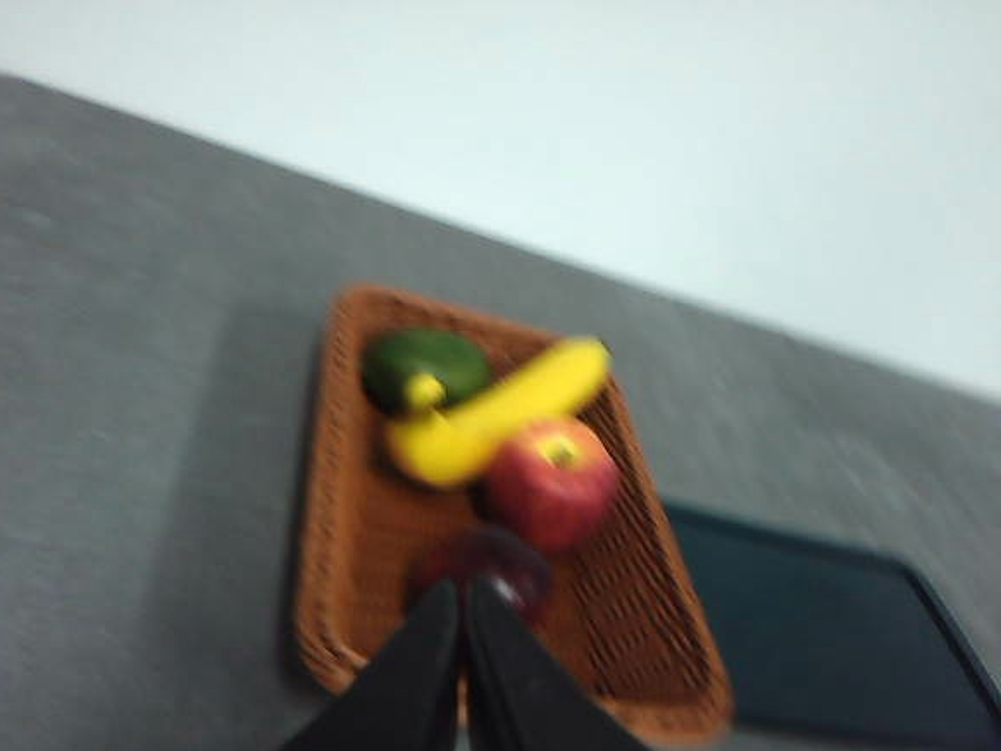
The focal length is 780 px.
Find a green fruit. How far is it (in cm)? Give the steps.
Position in the image: (426, 364)
Edge pixels: (364, 378), (486, 355)
Size in pixels = √((486 - 364)² + (378 - 355)²) = 124 px
Real size ≈ 7.6 cm
Distance from the camera = focal length × real size / size in pixels = 780 × 7.6 / 124 = 47.8 cm
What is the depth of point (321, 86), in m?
0.68
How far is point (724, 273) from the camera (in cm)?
83.3
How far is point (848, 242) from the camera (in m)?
0.82
